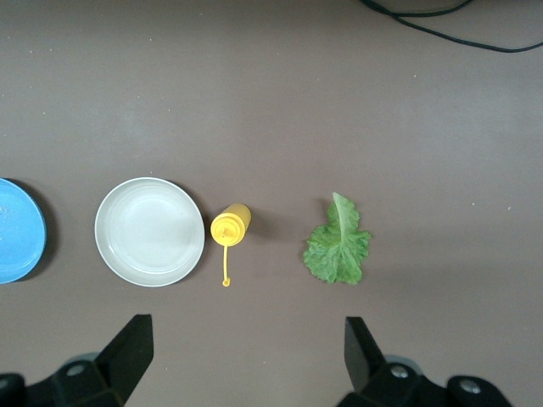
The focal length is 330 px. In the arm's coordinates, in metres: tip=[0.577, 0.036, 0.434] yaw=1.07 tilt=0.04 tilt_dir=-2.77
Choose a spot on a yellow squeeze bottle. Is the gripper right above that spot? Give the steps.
Yellow squeeze bottle: at (229, 226)
Where the gripper would land: (273, 216)
Offset right in the picture ~ -0.056 m
Offset up in the picture ~ 0.006 m, after correcting for the viewing angle (in raw pixels, the point is below the landing spot)
Picture right, in the arm's axes = (cos(yaw), sin(yaw)) = (cos(1.07), sin(1.07)) = (0.480, 0.877)
Picture up, in the arm's axes = (-sin(yaw), cos(yaw)) = (-0.877, 0.480)
Move = offset right * picture right + offset up * picture up = -0.056 * (0.480, 0.877) + 0.006 * (-0.877, 0.480) = (-0.032, -0.046) m
Goal = tip + move = (0.577, 0.036) + (-0.032, -0.046) = (0.545, -0.010) m
Distance to move = sqrt((-0.032)**2 + (-0.046)**2) = 0.056 m
Lined up (within 0.02 m)? 0.056 >= 0.02, so no
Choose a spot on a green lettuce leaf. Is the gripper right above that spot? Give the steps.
Green lettuce leaf: at (334, 254)
Where the gripper would land: (273, 216)
Offset right in the picture ~ 0.109 m
Offset up in the picture ~ -0.067 m
Picture right, in the arm's axes = (cos(yaw), sin(yaw)) = (cos(1.07), sin(1.07)) = (0.480, 0.877)
Picture up, in the arm's axes = (-sin(yaw), cos(yaw)) = (-0.877, 0.480)
Move = offset right * picture right + offset up * picture up = 0.109 * (0.480, 0.877) + (-0.067) * (-0.877, 0.480) = (0.111, 0.063) m
Goal = tip + move = (0.577, 0.036) + (0.111, 0.063) = (0.688, 0.099) m
Distance to move = sqrt(0.111**2 + 0.063**2) = 0.128 m
Lined up (within 0.02 m)? 0.128 >= 0.02, so no
